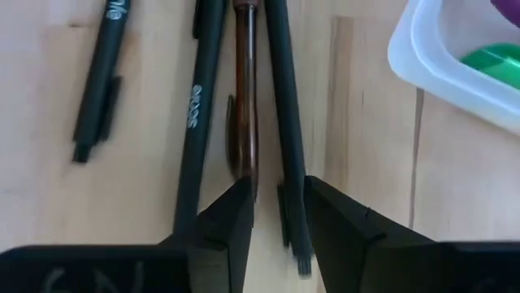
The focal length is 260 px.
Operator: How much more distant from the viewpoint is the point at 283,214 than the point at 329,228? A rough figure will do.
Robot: 5 cm farther.
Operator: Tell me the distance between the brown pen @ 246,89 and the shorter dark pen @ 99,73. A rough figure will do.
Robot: About 6 cm apart.
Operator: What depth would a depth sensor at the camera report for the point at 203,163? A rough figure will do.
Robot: It's about 12 cm away.
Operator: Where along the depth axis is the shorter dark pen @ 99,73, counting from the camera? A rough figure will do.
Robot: The shorter dark pen @ 99,73 sits about 12 cm away.
